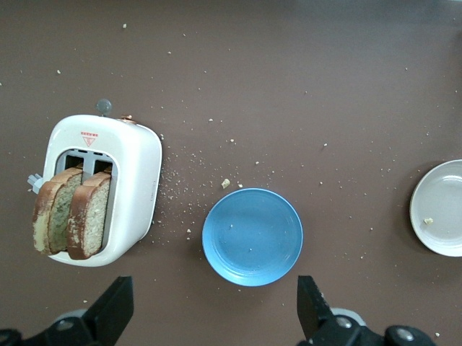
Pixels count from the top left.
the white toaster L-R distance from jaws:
18 centimetres to the left
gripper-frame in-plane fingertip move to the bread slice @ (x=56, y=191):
21 centimetres to the left, 3 centimetres up
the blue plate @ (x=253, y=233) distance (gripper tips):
41 centimetres
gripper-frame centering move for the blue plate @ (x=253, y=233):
5 centimetres to the right, 9 centimetres down
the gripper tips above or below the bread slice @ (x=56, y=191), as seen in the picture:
below
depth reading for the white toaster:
39 centimetres
